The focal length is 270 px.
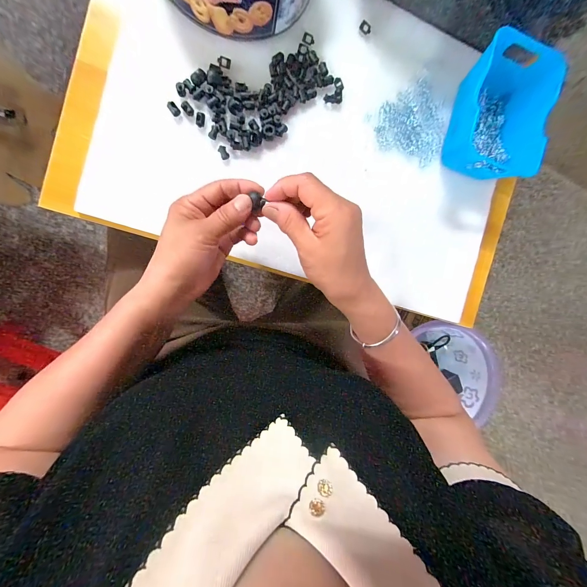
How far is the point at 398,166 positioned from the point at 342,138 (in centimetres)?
8.6

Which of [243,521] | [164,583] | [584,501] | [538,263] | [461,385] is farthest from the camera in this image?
[584,501]

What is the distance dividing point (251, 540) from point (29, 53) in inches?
47.46

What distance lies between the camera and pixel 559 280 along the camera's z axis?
1056 millimetres

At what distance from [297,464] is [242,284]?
0.69 metres

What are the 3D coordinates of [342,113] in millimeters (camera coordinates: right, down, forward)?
(63, -233, 352)

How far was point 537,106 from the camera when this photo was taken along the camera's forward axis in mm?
343

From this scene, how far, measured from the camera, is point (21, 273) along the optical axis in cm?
74.1

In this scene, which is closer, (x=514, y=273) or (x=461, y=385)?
(x=461, y=385)

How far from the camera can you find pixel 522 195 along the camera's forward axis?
1018 mm

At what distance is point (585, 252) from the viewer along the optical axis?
1.01m

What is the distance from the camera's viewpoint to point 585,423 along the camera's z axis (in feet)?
3.64

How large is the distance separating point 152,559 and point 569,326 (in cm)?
148.0

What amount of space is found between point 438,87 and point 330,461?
47.0cm

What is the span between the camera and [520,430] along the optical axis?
1.06m

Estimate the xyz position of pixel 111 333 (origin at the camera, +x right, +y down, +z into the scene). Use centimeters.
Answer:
(-16.2, 3.6, 24.2)

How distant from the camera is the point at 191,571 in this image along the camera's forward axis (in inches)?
4.99

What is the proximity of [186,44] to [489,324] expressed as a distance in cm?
116.1

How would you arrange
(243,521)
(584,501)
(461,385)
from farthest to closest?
(584,501)
(461,385)
(243,521)

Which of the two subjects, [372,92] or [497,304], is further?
[497,304]

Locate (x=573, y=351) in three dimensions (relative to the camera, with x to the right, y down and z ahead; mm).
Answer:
(1091, 228, 1061)

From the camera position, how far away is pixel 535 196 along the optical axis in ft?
3.25

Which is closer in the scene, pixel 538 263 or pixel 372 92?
pixel 372 92
